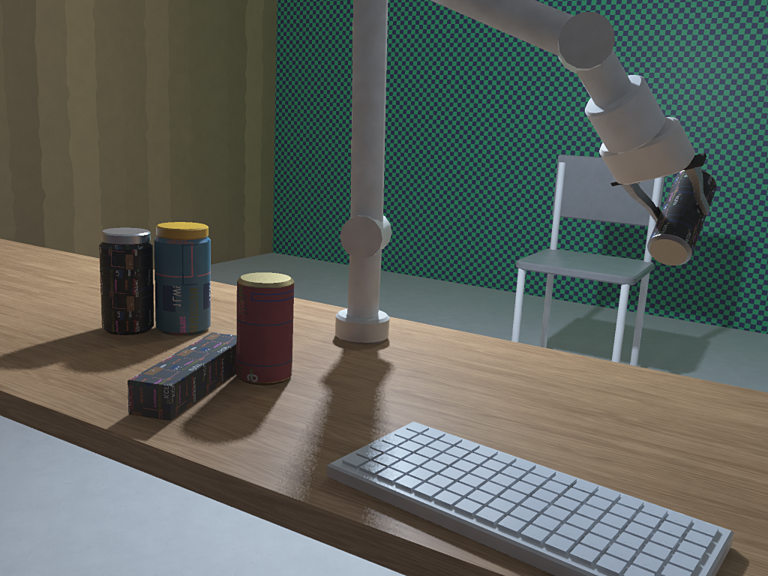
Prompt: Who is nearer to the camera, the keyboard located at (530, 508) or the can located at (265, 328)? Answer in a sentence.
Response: It's the keyboard.

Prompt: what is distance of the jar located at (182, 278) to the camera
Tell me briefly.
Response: 1.0 m or so.

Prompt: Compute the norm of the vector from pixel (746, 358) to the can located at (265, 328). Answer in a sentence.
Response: They're about 3.0 m apart.

